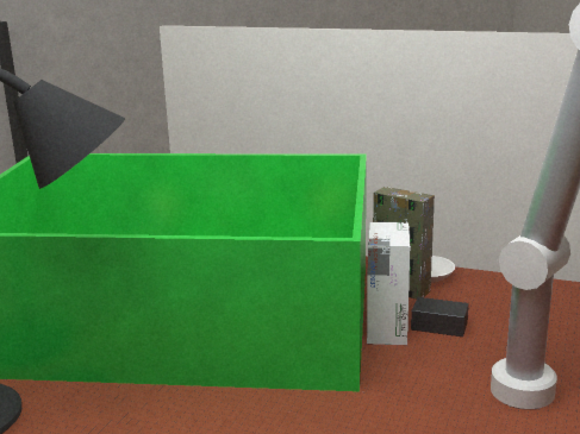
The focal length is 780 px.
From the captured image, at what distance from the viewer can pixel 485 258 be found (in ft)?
5.627

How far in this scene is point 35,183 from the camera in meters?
1.399

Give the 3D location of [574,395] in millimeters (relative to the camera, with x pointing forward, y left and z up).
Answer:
(1025, -377, -237)

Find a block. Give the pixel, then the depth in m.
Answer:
(440, 316), 1.180 m

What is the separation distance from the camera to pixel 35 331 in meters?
1.071

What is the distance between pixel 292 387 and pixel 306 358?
0.163 feet

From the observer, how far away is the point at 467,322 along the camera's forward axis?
122.0cm

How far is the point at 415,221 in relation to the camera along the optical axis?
1259mm

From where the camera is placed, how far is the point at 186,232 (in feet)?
4.669

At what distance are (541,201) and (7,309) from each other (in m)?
0.712

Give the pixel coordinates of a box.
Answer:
(388, 283)

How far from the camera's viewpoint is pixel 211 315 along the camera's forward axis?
103.3cm

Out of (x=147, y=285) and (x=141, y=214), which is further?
(x=141, y=214)

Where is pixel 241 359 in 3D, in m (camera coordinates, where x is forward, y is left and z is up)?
(1.051, 0.066, -0.193)

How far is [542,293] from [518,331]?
61mm

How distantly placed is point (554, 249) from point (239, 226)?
2.052 feet

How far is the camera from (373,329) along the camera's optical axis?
3.801ft

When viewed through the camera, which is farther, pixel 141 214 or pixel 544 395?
pixel 141 214
